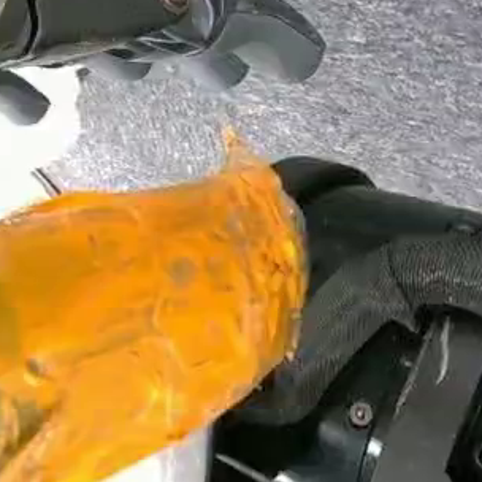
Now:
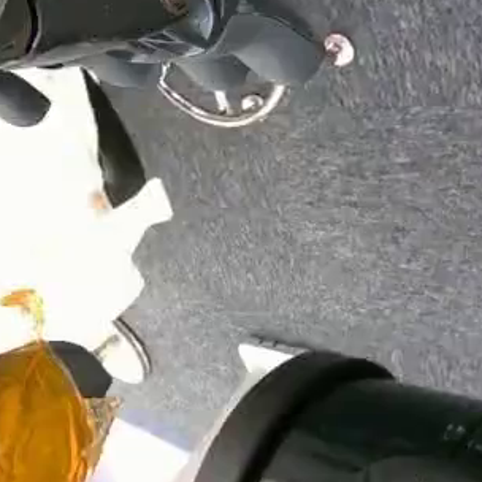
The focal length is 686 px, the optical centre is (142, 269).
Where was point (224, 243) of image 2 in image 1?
[162, 107]
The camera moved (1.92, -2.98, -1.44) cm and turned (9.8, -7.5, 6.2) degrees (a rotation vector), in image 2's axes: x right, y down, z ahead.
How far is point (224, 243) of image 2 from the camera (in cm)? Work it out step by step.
In image 1: (162, 107)
Lens distortion: small
Corrected for the turn = (162, 107) rotated by (-9.8, 7.5, -6.2) degrees = (240, 220)
Shift in y = 220 - 243 = -23 px
Pixels from centre = 220 - 269 = -49 px
Depth = (focal length * move down - pixels from centre * move ahead) / shift = (686 * (-2.98) - (-49) * (-1.44)) / (-23) = (-2044.28 - 70.56) / (-23) = -2114.84 / (-23) = 91.9 cm
